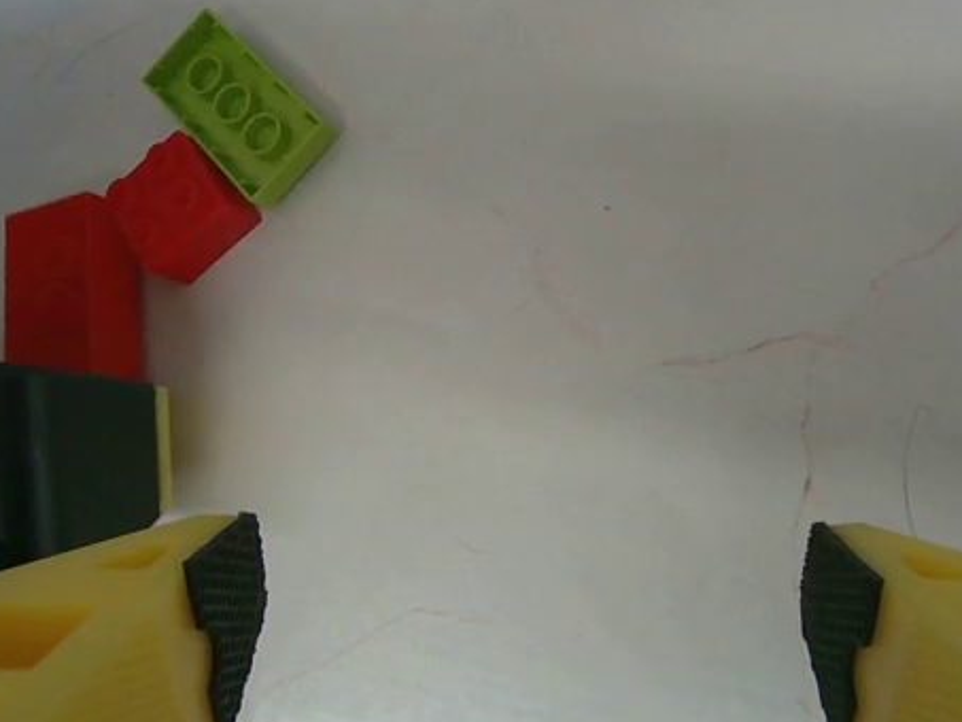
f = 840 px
How far away does the green brick sit from the point where this was shot in inches? Roughly is fine. Format: JSON

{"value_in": 10}

Planning a pinch grasp: is the green brick narrower than the 2 inches finger gap? Format: JSON

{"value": true}

